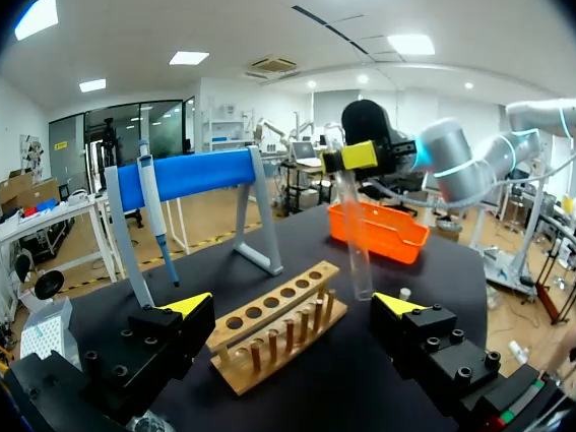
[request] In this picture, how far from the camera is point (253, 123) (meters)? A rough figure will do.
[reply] About 5.0 metres.
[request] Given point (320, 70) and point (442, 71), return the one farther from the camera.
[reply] Point (320, 70).
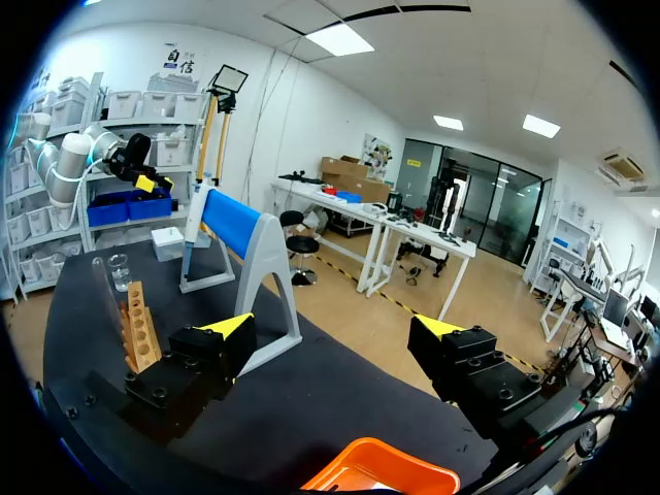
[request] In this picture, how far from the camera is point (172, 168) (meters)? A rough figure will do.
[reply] About 1.4 metres.
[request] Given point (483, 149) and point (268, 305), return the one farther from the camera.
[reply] Point (483, 149).
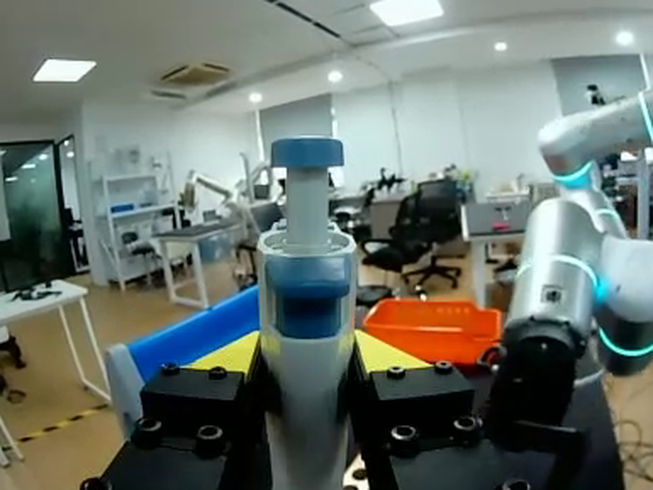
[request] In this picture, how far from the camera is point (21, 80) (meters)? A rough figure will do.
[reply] About 2.5 metres.
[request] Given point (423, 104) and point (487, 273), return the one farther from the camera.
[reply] Point (423, 104).
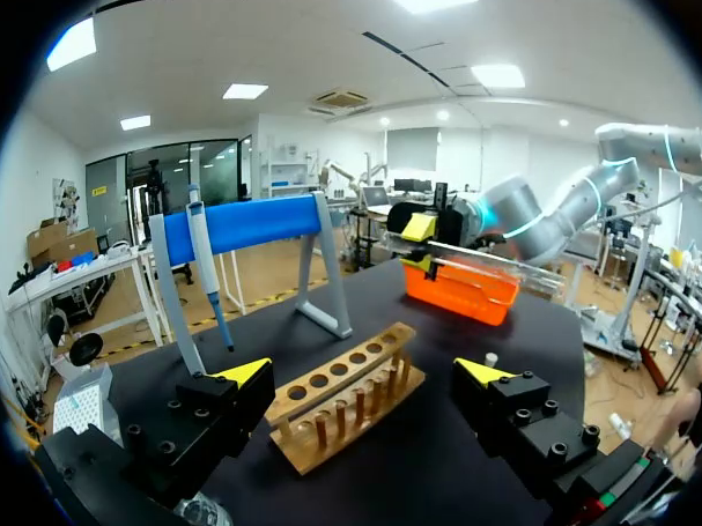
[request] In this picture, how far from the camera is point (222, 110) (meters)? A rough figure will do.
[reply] About 3.4 metres.
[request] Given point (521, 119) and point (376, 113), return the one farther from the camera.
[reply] Point (376, 113).
